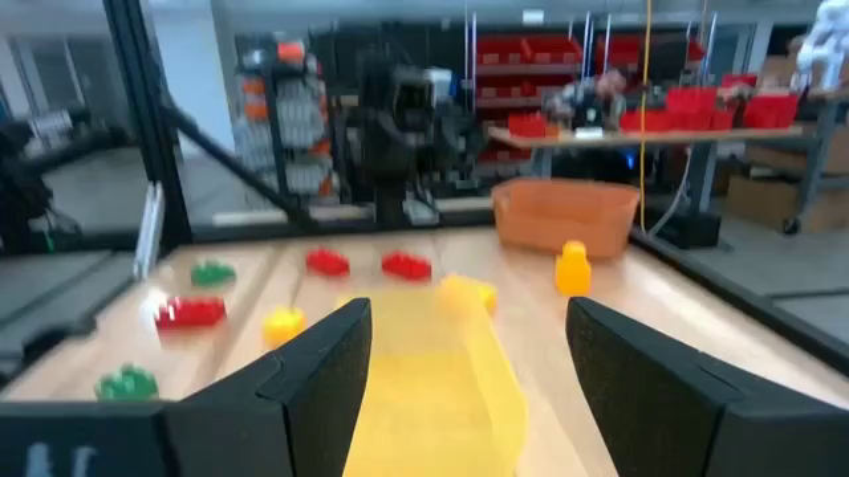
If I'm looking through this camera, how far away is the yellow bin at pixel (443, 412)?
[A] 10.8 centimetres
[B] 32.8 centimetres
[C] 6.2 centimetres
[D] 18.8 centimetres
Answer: [B]
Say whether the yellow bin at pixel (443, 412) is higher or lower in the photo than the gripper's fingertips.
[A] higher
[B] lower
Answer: [B]
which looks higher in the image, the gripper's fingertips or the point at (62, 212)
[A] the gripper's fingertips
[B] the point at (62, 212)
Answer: [B]
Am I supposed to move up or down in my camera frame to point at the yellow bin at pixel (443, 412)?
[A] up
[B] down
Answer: [B]
